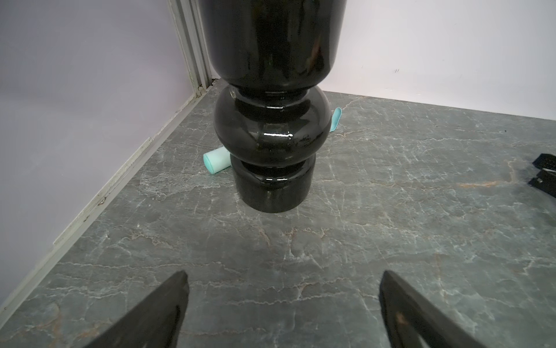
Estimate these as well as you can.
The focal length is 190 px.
Q1. How far into the scene is the black vase at pixel [271, 129], counting from the camera? (in inches)
A1. 5.9

Q2. Please tell me the depth of the desk at pixel [391, 241] as seen from the camera. (in inches)
A2. 7.8

Q3. Does the surface at [104, 236] appear deeper in the image than the surface at [165, 62]?
A3. No.

Q4. Would you say the surface at [235, 293] sits under 10 inches away from the camera?
A4. Yes.

Q5. Tell me the distance between the camera and the surface at [405, 261]. (in inches)
A5. 7.3

Q6. Determine the distance from the surface at [405, 261] to the desk at pixel [391, 241]. (in inches)
A6. 0.8

Q7. How far is the surface at [235, 293] to the black vase at pixel [271, 129]? (in inches)
A7. 5.2

